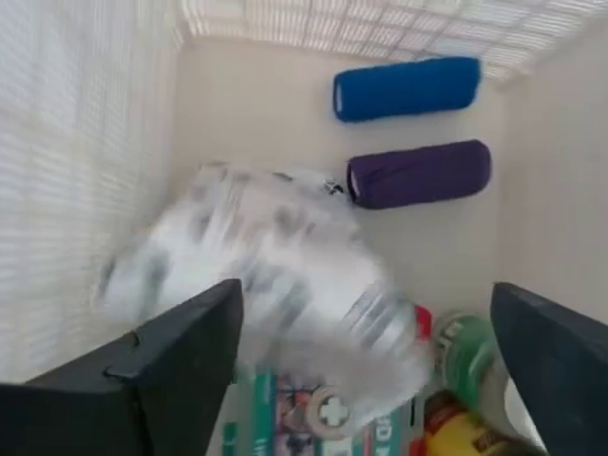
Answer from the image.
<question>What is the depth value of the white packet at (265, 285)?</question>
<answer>18 centimetres</answer>
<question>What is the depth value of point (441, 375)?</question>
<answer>29 centimetres</answer>
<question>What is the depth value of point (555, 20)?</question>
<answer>24 centimetres</answer>
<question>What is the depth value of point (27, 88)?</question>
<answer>14 centimetres</answer>
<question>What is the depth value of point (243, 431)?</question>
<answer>26 centimetres</answer>
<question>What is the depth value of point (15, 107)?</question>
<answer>13 centimetres</answer>
